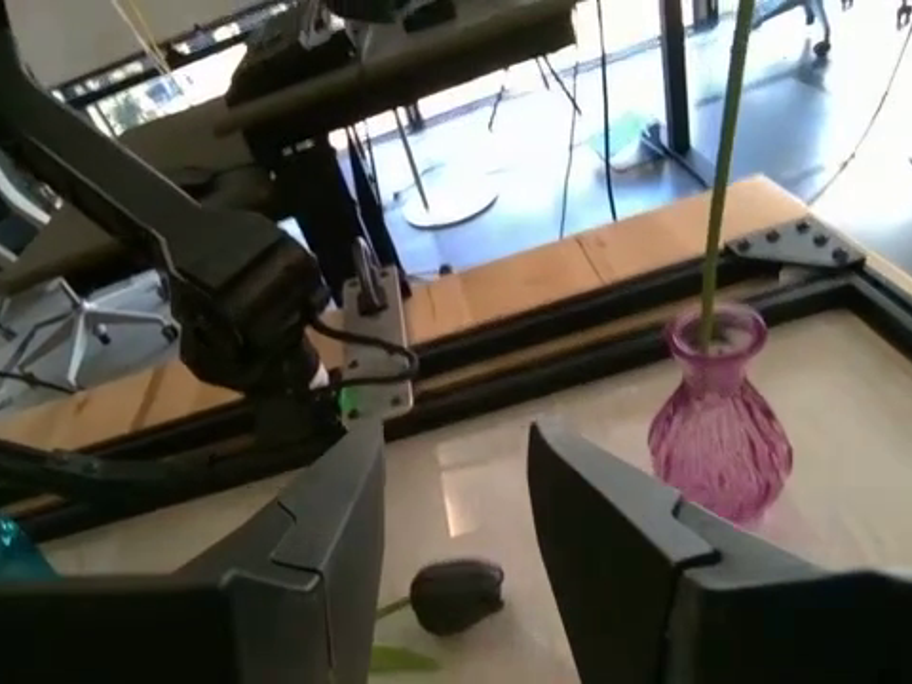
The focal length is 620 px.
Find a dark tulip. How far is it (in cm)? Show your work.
Location: (456, 586)
Edges: (411, 598), (500, 598)
Span in the image = 500 − 411 = 89 px
Real span ≈ 4.2 cm
Distance from the camera = focal length × real span / span in the image = 620 × 4.2 / 89 = 29.3 cm
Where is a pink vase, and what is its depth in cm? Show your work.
Location: (717, 437)
Edges: (649, 432), (770, 407)
Span in the image = √((770 − 649)² + (432 − 407)²) = 124 px
Real span ≈ 5.4 cm
Distance from the camera = focal length × real span / span in the image = 620 × 5.4 / 124 = 27.0 cm
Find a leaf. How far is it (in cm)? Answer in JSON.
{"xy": [384, 654], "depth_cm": 29.1}
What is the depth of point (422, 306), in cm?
52.5
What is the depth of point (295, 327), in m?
0.379
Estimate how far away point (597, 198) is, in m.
2.229
